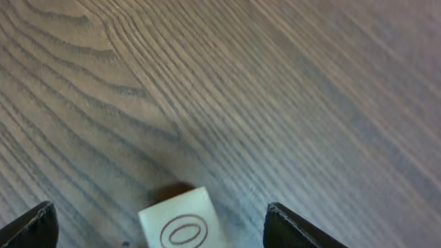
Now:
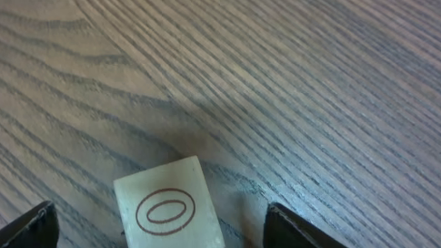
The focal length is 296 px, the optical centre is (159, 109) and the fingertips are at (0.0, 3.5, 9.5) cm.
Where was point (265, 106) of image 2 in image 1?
[256, 153]
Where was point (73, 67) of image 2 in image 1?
[97, 92]
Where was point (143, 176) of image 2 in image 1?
[164, 206]
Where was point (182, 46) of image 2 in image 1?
[194, 91]
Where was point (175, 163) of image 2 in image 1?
[189, 194]
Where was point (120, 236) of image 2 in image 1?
[121, 247]
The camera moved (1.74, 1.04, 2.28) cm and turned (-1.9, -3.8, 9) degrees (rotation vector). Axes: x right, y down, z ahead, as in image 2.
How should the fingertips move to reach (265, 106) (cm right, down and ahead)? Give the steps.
In image 1: (256, 153)
Lens distortion: small
Without the rotation = (256, 153) rotated by (1.9, 3.8, -9) degrees = (283, 126)
Disparity in y = 126 - 106 = 20 px
Pixels from centre = 126 - 109 = 17 px
Depth = (focal length × move down - pixels from centre × move ahead) / disparity = (296 × 1.04 - 17 × 2.28) / 20 = (307.84 - 38.76) / 20 = 269.08 / 20 = 13.5 cm
Right of the camera = (x - centre x) × depth / focal length = (265 - 159) × 13.5 / 296 = 4.8 cm
Down from the camera = (y - centre y) × depth / focal length = (106 - 109) × 13.5 / 296 = -0.1 cm
From the fingertips = (right, down, depth) - fingertips = (4.8, -0.1, 13.5) - (0.0, 3.5, 9.5) = (4.8, -3.6, 4.0) cm
Between the fingers? no
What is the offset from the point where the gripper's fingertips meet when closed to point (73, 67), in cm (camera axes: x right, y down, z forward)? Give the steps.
In image 1: (97, 92)
Lens distortion: small
Without the rotation = (97, 92) rotated by (1.9, 3.8, -9) degrees = (114, 91)
Disparity in x = 114 - 73 = 41 px
Pixels from centre = 114 - 159 = -45 px
Depth = (focal length × move right - pixels from centre × move ahead) / disparity = (296 × 1.74 - (-45) × 2.28) / 41 = (515.04 - (-102.6)) / 41 = 617.64 / 41 = 15.1 cm
Right of the camera = (x - centre x) × depth / focal length = (73 - 159) × 15.1 / 296 = -4.4 cm
Down from the camera = (y - centre y) × depth / focal length = (67 - 109) × 15.1 / 296 = -2.1 cm
From the fingertips = (right, down, depth) - fingertips = (-4.4, -2.1, 15.1) - (0.0, 3.5, 9.5) = (-4.4, -5.6, 5.6) cm
Between the fingers? no
